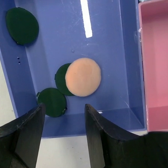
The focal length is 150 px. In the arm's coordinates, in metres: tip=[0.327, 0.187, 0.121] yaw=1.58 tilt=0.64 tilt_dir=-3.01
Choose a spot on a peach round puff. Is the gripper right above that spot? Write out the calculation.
Peach round puff: at (83, 77)
Going straight down, the gripper lands at: (71, 89)
Gap right in the image ≈ 0.019 m
Gap up in the image ≈ 0.018 m
Image right, in the arm's axes = (cos(yaw), sin(yaw)) = (cos(1.58), sin(1.58)) = (-0.009, 1.000)
Image up, in the arm's axes = (-sin(yaw), cos(yaw)) = (-1.000, -0.009)
Move = gap right × image right + gap up × image up = 0.019 × (-0.009, 1.000) + 0.018 × (-1.000, -0.009) = (-0.018, 0.019) m
Target = tip + move = (0.327, 0.187) + (-0.018, 0.019) = (0.309, 0.206) m
Distance to move = √((-0.018)² + 0.019²) = 0.026 m
Lined up (within 0.02 m)? 0.026 ≥ 0.02, so no
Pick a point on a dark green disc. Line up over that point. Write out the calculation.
Dark green disc: at (60, 78)
Going straight down, the gripper lands at: (71, 89)
Gap right in the image ≈ -0.020 m
Gap up in the image ≈ 0.013 m
Image right, in the arm's axes = (cos(yaw), sin(yaw)) = (cos(1.58), sin(1.58)) = (-0.009, 1.000)
Image up, in the arm's axes = (-sin(yaw), cos(yaw)) = (-1.000, -0.009)
Move = gap right × image right + gap up × image up = -0.020 × (-0.009, 1.000) + 0.013 × (-1.000, -0.009) = (-0.013, -0.020) m
Target = tip + move = (0.327, 0.187) + (-0.013, -0.020) = (0.314, 0.167) m
Distance to move = √((-0.013)² + (-0.020)²) = 0.024 m
Lined up before moving (within 0.02 m)? 0.024 ≥ 0.02, so no
